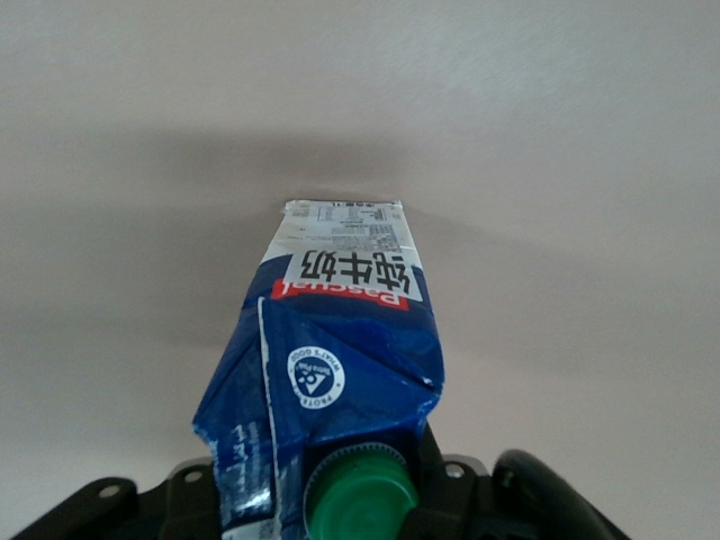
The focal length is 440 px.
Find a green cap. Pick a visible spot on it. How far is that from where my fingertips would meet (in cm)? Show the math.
Where the fingertips would meet: at (333, 430), depth ≈ 16.4 cm
Green cap: at (361, 494), depth ≈ 10.2 cm
Forward = object depth - fingertip depth = 10.2 - 16.4 = -6.2 cm
Right of the fingertips ≈ 1.1 cm
Down from the fingertips ≈ -0.7 cm
Total distance = √(forward² + right² + down²) = √((-6.2)² + 1.1² + (-0.7)²) = 6.3 cm
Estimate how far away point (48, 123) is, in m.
0.27
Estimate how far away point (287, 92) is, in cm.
26.0
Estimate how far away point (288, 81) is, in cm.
25.8
